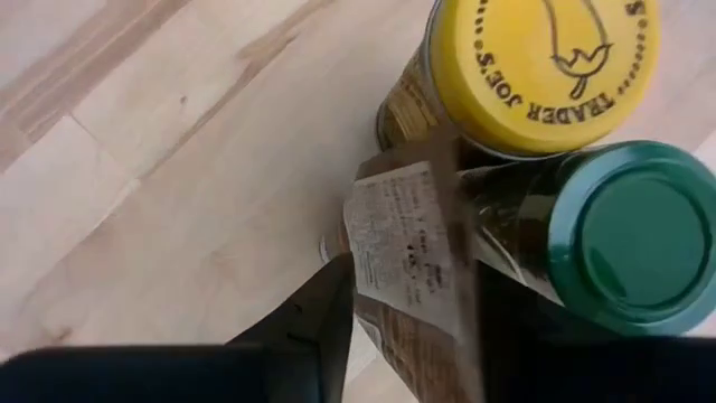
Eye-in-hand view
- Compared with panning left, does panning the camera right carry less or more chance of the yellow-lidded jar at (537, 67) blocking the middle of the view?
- More
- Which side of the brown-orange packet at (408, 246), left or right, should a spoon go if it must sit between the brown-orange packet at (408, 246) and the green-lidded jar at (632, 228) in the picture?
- Right
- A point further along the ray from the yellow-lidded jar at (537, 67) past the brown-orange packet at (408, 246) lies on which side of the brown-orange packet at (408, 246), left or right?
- Left
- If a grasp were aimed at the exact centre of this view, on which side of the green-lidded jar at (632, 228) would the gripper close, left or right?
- Left
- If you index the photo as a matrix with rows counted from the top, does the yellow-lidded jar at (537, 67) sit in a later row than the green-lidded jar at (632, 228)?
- No
